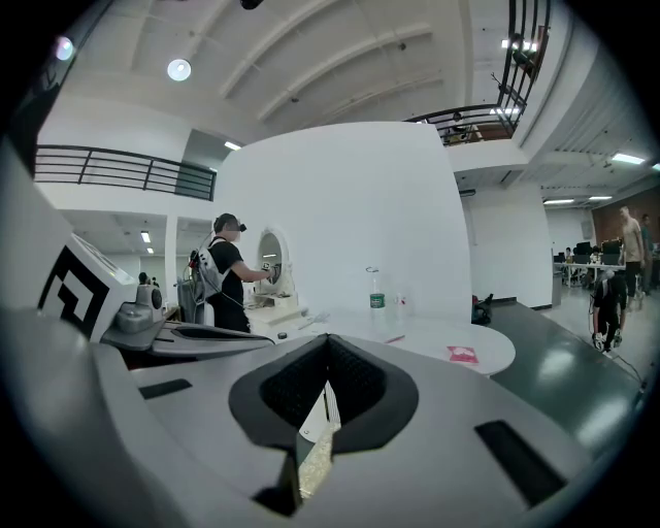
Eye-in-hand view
Prompt: Ranking the spot at (240, 244) and the spot at (205, 145) by distance from the camera, which comes out farther?
Response: the spot at (205, 145)

Prompt: Depth estimate for the pink packet, please.
Response: 13.4 inches

Prompt: What's the 3D distance the spot at (324, 304) to the spot at (393, 229)?
Response: 23.4 inches

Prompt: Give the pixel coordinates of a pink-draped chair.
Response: not in this picture

